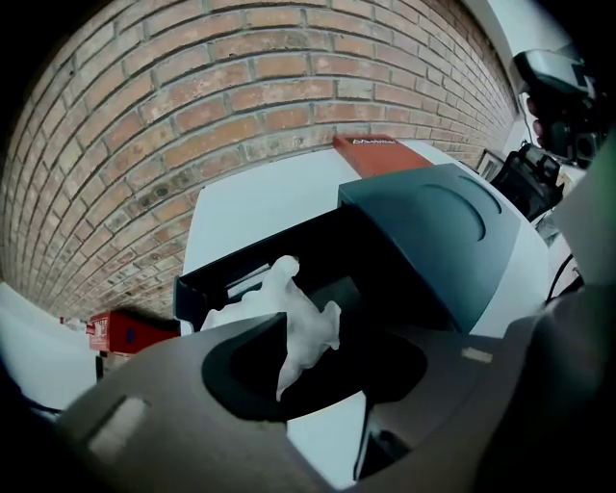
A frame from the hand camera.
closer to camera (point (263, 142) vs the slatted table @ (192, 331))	Not in view
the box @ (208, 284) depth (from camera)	12.7 centimeters
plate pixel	No plate in view
